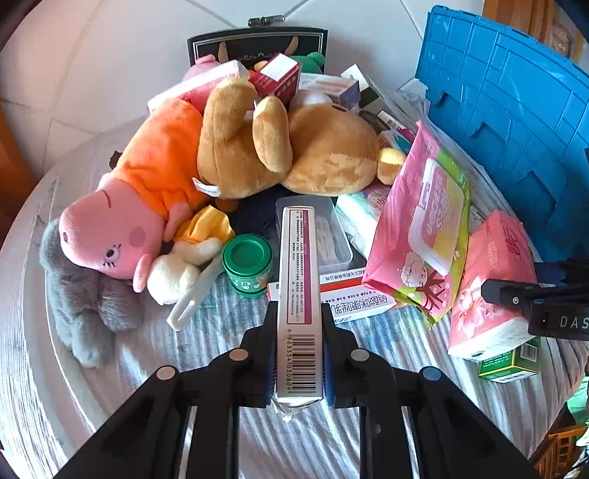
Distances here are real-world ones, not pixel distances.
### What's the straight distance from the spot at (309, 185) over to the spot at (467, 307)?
6.8 in

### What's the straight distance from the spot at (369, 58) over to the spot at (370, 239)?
26.0 in

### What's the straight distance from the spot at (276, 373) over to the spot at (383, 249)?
3.6 in

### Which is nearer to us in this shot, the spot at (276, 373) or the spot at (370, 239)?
the spot at (276, 373)

